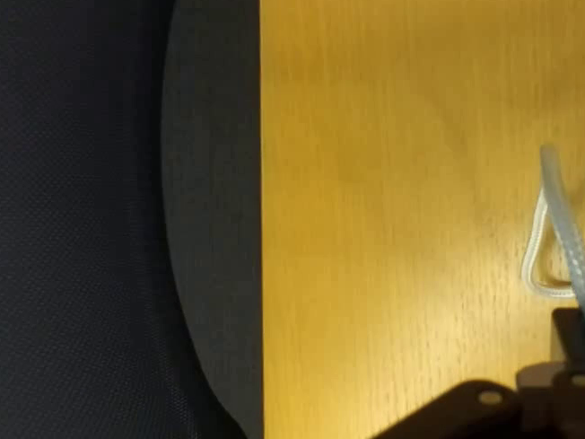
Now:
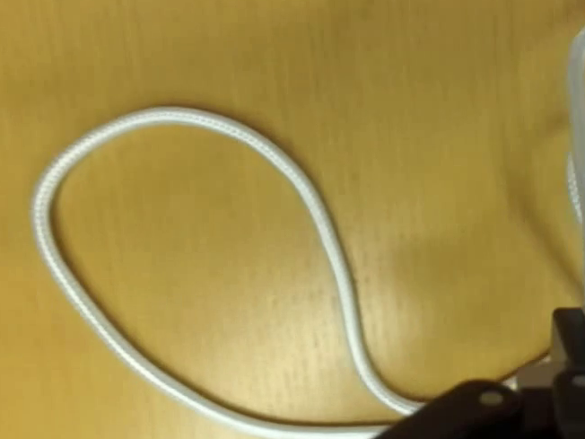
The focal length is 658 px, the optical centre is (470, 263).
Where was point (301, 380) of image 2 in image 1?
[501, 279]
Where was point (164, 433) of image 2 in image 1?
[404, 305]
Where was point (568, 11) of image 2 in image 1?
out of view
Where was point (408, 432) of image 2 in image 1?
on the gripper
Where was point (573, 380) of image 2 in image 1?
on the gripper
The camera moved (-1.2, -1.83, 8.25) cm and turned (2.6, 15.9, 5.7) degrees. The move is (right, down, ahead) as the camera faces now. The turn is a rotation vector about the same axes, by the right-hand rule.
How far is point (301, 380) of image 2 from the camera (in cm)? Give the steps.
In image 1: (501, 279)
Lens distortion: small
Without the rotation = (501, 279) rotated by (-2.6, -15.9, -5.7) degrees = (319, 316)
Disparity in y = 316 - 380 = -64 px
Pixels from centre = 316 - 263 = 53 px
Depth = (focal length * move down - pixels from centre * move ahead) / disparity = (658 * (-1.83) - 53 * 8.25) / (-64) = (-1204.14 - 437.25) / (-64) = -1641.39 / (-64) = 25.6 cm
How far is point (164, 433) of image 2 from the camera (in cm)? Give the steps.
In image 1: (404, 305)
Lens distortion: small
Without the rotation = (404, 305) rotated by (-2.6, -15.9, -5.7) degrees = (215, 356)
Disparity in y = 356 - 433 = -77 px
Pixels from centre = 356 - 263 = 93 px
Depth = (focal length * move down - pixels from centre * move ahead) / disparity = (658 * (-1.83) - 93 * 8.25) / (-77) = (-1204.14 - 767.25) / (-77) = -1971.39 / (-77) = 25.6 cm
